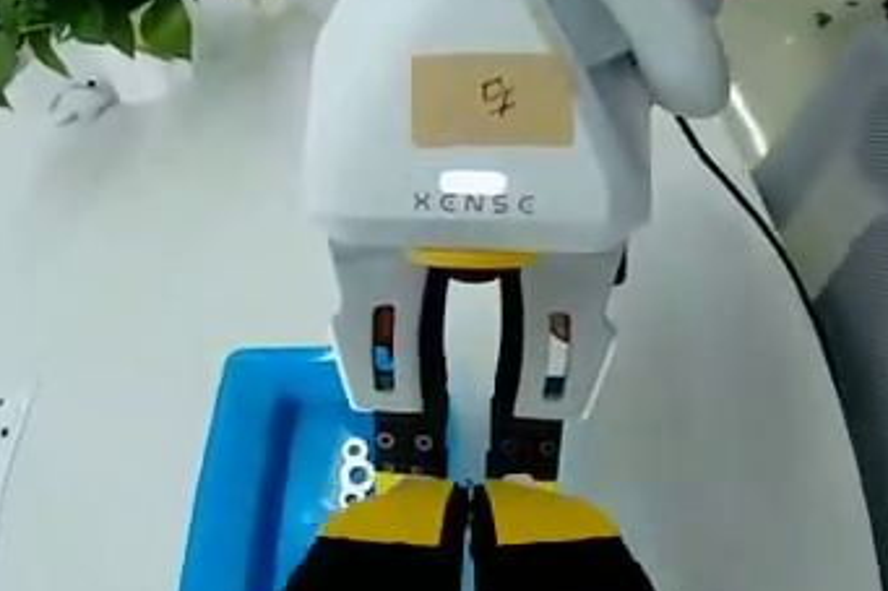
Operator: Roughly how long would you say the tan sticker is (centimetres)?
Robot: 2.5 cm
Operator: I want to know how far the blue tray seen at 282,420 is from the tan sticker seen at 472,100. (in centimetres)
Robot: 27.2 cm
